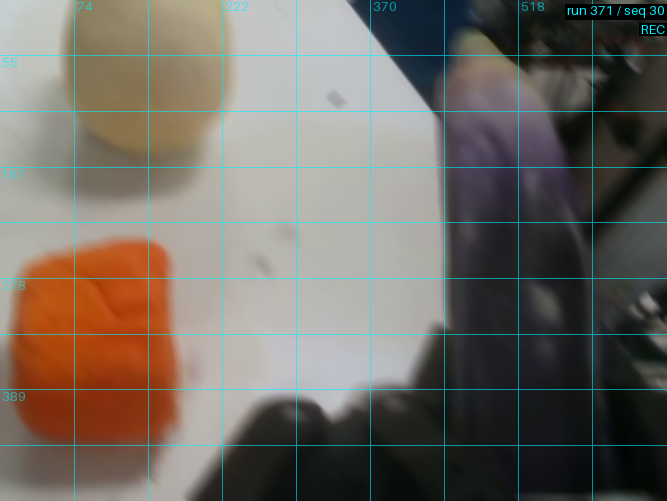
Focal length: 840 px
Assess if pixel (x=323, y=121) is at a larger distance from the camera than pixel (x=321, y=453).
yes

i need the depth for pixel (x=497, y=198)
16.8 centimetres

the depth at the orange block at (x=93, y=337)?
25.6 centimetres

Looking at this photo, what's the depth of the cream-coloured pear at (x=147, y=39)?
30.5 centimetres

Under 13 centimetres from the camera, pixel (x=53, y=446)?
no

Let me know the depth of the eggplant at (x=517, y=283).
16.0 centimetres

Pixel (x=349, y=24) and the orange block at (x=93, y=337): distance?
25.3 centimetres

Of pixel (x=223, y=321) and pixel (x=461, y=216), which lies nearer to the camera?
pixel (x=461, y=216)

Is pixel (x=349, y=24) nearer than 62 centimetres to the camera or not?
yes

